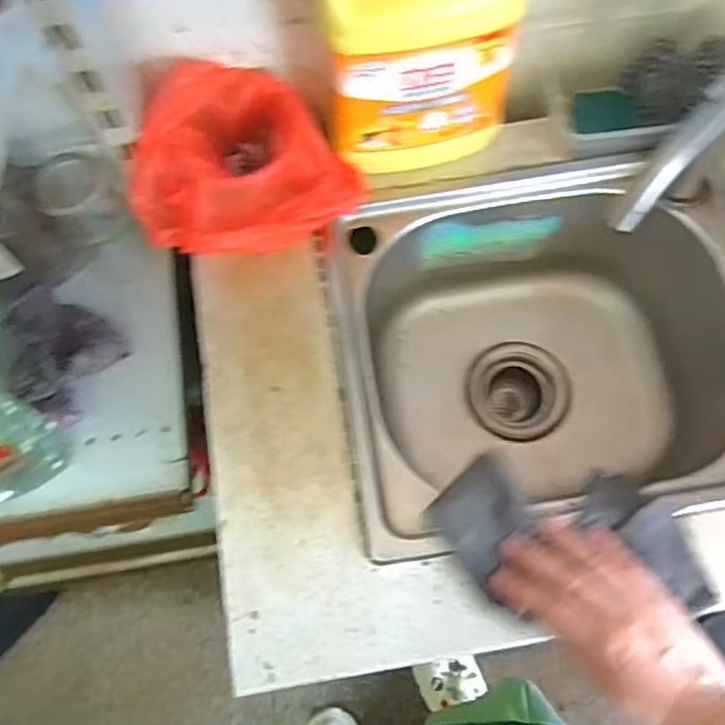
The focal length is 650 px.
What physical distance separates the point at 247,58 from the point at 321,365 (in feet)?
0.88

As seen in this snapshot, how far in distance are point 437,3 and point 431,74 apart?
0.05m

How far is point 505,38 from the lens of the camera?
48.5cm

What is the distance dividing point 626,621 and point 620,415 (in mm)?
282

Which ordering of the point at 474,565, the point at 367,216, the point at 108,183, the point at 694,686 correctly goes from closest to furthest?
the point at 694,686
the point at 474,565
the point at 108,183
the point at 367,216

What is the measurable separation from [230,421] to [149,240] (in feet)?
0.58

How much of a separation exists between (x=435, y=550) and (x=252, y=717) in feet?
3.18

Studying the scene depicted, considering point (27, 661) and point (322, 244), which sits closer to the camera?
point (322, 244)

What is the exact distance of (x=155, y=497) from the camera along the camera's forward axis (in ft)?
1.82

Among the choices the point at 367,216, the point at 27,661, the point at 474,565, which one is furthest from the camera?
the point at 27,661

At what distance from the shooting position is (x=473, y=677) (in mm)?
1173

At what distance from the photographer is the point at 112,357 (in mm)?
583

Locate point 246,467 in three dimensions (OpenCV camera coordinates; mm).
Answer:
(-91, 83, 512)

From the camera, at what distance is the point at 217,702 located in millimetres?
1277

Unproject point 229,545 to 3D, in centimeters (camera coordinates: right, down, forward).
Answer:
(-10.3, 14.1, 49.9)

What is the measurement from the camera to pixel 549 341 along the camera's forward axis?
94.8 centimetres

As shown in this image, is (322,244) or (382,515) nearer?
(382,515)

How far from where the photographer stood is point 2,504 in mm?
565

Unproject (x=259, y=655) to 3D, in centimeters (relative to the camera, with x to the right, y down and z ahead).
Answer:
(-7.5, 21.4, 47.3)

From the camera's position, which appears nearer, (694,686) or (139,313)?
(694,686)

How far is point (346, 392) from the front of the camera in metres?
0.54

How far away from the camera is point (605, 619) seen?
437mm

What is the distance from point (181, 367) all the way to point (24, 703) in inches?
43.63
